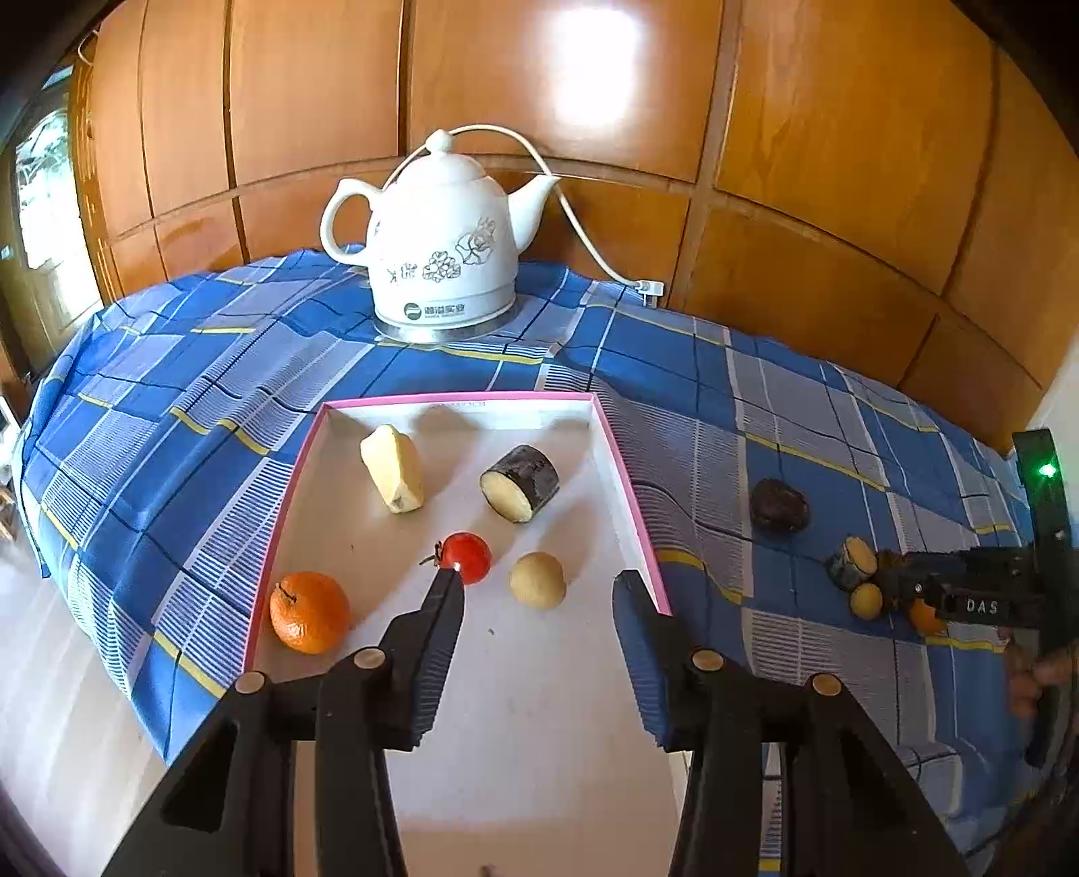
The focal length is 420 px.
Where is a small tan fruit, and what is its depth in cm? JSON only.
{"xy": [538, 579], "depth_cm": 18.4}
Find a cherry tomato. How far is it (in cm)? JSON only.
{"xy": [465, 557], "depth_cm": 19.0}
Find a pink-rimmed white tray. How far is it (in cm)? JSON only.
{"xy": [622, 489], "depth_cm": 22.3}
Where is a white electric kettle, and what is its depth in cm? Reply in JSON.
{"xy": [442, 247], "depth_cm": 30.4}
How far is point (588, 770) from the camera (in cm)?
14.4
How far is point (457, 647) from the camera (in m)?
0.180
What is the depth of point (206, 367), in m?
0.339
